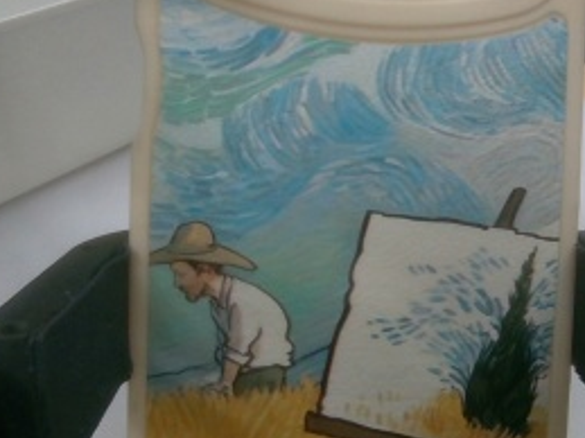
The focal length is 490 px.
How far is the case seen at (358, 118) located from pixel (405, 319)? Give it in inches. Answer: approx. 1.3 inches
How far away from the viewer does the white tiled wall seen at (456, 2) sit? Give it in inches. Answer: I can't tell, because I don't see any white tiled wall.
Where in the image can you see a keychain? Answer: I can't tell, because I don't see any keychain.
